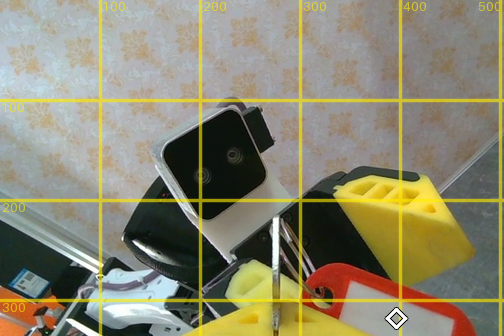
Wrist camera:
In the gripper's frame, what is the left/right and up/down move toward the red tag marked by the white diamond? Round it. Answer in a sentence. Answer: Jog 3 cm right and 0 cm down.
